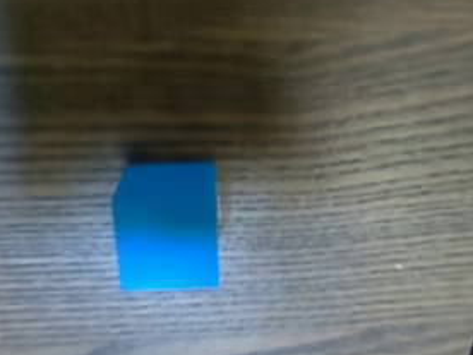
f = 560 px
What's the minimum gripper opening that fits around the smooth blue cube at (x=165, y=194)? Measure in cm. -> 2.5 cm
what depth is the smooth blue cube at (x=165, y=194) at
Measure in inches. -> 5.5 in
